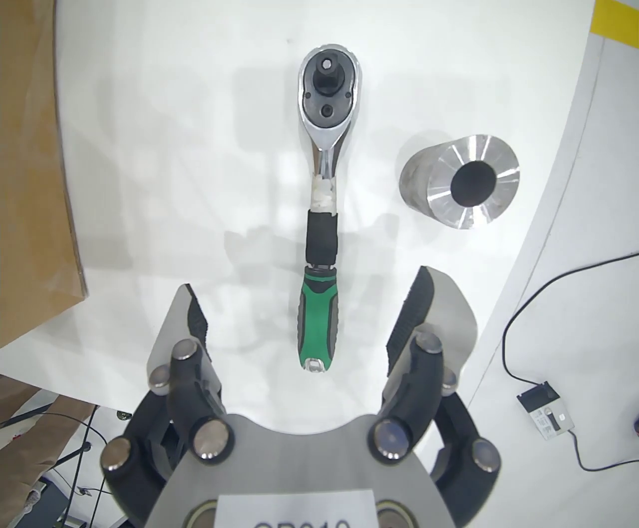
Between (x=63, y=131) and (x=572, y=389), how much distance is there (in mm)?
1468

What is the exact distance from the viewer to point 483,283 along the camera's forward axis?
17.1cm

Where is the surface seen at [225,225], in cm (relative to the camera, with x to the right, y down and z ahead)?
(-6.5, -2.9, 17.5)

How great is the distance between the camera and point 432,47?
0.121m

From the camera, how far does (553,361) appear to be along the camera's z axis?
2.659 feet

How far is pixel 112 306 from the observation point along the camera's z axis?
215 mm

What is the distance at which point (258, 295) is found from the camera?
19.7 cm

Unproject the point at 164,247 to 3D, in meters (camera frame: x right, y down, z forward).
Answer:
(-0.116, -0.014, 0.186)

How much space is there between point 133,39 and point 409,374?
0.745 feet

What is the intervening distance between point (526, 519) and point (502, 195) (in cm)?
202.9

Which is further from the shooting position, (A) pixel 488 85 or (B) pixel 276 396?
(B) pixel 276 396

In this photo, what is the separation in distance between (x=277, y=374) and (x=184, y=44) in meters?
0.256

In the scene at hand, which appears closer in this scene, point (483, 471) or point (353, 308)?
point (483, 471)

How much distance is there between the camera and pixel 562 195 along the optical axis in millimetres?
634

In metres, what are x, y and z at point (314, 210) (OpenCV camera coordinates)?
(0.000, -0.034, 0.150)

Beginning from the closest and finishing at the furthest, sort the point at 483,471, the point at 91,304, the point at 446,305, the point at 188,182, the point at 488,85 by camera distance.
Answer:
the point at 483,471 → the point at 446,305 → the point at 488,85 → the point at 188,182 → the point at 91,304

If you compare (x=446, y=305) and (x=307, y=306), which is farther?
(x=307, y=306)

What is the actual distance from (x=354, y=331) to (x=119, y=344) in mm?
228

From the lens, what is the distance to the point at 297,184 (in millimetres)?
159

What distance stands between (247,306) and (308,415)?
0.135m

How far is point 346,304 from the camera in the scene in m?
0.191

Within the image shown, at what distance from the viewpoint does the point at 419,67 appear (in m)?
0.126

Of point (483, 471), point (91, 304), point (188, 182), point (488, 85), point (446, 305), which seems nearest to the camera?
point (483, 471)
